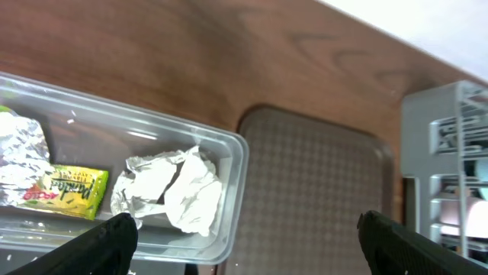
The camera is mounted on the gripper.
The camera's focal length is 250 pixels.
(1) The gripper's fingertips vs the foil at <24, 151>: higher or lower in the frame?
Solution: Lower
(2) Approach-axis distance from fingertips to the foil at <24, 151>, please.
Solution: About 16.1 cm
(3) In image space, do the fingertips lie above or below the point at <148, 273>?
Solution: Above
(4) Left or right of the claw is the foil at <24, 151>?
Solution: Left
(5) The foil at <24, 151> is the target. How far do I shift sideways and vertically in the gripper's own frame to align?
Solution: Left 24.0 cm, then down 5.8 cm
